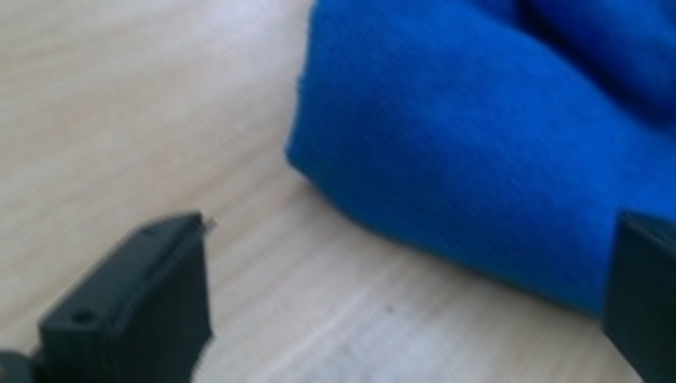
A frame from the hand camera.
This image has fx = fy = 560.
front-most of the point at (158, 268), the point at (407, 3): the point at (158, 268)
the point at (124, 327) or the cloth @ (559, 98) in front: the point at (124, 327)
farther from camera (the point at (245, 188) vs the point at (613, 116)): the point at (245, 188)
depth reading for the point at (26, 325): 0.147 m
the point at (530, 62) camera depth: 0.145 m
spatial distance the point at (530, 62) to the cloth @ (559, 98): 0.012 m
